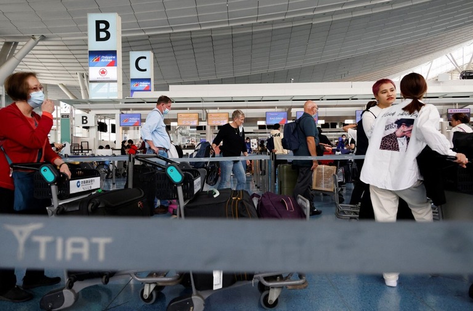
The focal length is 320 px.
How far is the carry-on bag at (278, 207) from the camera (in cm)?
232.4
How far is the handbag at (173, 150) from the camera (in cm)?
484.2
